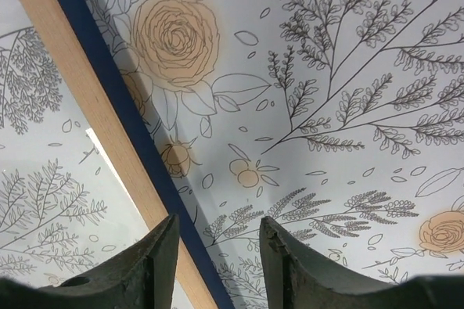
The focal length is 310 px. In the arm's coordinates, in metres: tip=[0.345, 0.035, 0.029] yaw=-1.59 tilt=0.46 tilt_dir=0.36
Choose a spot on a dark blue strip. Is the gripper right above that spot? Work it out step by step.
Dark blue strip: at (118, 91)
Spot straight below the gripper: (224, 204)
Error right in the picture: about -0.050 m
Error up in the picture: about 0.058 m
Picture right, in the arm's axes = (cos(yaw), sin(yaw)) = (cos(-1.59), sin(-1.59)) = (-0.019, -1.000)
Picture up, in the arm's axes = (-sin(yaw), cos(yaw)) = (1.000, -0.019)
Move = error right * picture right + error up * picture up = -0.050 * (-0.019, -1.000) + 0.058 * (1.000, -0.019) = (0.059, 0.049) m
Target = tip + move = (0.345, 0.035) + (0.059, 0.049) = (0.404, 0.084) m
Length of the move = sqrt(0.059^2 + 0.049^2) = 0.077 m
Lined up (within 0.02 m)? 0.077 >= 0.02, so no
